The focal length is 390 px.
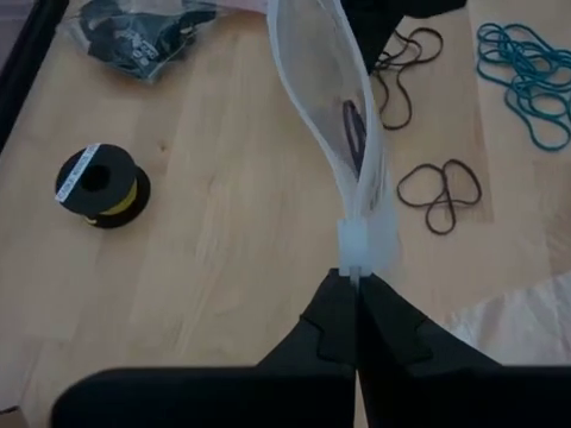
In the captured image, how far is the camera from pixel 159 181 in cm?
37.0

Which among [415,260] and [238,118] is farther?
[238,118]

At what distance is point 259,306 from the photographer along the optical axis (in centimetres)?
31.4

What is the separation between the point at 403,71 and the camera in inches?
15.56

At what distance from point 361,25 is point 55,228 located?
0.33 meters

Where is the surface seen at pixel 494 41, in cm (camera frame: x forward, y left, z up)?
(39.8, -22.6, 18.8)

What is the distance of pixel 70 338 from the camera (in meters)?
0.32

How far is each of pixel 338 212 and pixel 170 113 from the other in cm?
20.0

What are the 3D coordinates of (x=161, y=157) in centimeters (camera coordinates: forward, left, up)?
(38.1, 11.8, 5.4)

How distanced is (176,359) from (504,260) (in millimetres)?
278

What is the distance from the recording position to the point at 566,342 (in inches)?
10.94

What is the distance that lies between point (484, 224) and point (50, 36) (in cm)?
50.3

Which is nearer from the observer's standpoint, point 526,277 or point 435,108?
point 526,277

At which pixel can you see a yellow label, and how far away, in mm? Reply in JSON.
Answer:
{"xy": [101, 184], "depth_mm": 341}

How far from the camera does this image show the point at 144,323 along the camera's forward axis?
0.32 meters

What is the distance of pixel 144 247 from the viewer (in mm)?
345

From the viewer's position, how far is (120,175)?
0.34 metres
